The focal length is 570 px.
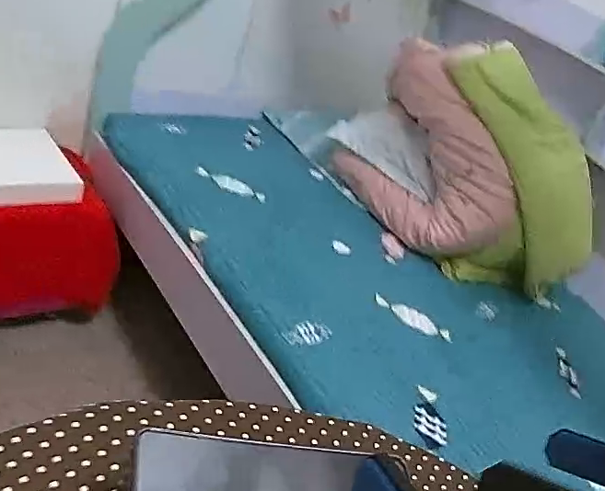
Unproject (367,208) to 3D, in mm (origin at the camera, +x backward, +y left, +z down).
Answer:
(-1465, -172, -97)

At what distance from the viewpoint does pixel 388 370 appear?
95.1cm

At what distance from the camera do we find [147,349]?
135.8 centimetres

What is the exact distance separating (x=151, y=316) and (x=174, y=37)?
755 millimetres

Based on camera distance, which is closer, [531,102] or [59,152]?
[59,152]

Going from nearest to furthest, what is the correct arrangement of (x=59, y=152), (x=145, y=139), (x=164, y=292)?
(x=164, y=292) < (x=59, y=152) < (x=145, y=139)

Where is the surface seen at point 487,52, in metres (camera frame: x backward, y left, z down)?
(-1.338, -0.497, -0.483)

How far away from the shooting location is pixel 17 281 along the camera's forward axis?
1.13 metres

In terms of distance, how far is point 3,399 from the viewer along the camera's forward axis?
104.8 centimetres

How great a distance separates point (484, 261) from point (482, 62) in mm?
485

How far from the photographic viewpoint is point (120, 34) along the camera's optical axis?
129.7cm

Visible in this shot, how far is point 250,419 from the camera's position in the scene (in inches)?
14.04

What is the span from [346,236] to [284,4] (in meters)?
0.73

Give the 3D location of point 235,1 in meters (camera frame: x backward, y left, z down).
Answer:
(-1.452, 0.147, -0.671)

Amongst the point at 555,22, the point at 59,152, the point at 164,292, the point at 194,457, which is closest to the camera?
the point at 194,457

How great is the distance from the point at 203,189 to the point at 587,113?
3.844 ft

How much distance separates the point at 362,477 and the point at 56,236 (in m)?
1.15

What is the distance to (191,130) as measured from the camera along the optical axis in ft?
4.86

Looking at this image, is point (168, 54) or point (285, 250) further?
point (168, 54)

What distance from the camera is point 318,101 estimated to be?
1836mm

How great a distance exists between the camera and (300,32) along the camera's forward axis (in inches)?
64.45

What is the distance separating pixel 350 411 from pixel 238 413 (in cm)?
50.3

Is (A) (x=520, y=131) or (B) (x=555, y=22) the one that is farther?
(B) (x=555, y=22)
